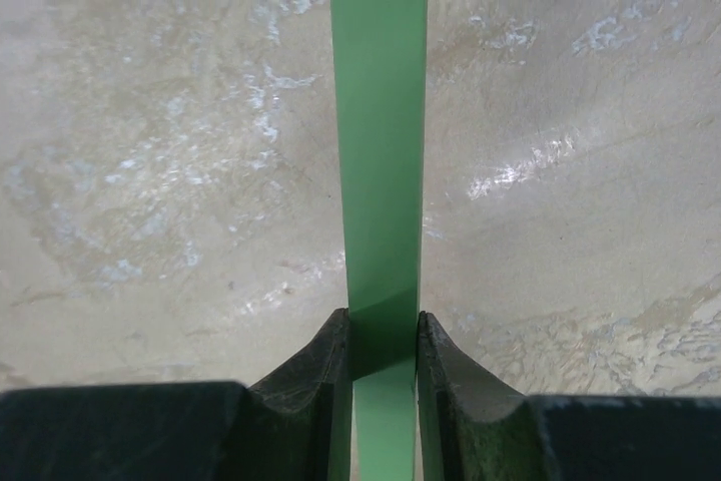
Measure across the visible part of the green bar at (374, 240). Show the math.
Actual size ≈ 1.9 cm
Edge pixels: (344, 240), (420, 240)
Size in pixels = 420 − 344 = 76 px
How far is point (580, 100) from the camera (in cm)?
18.1
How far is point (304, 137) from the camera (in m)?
0.19
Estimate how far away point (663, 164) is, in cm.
19.2
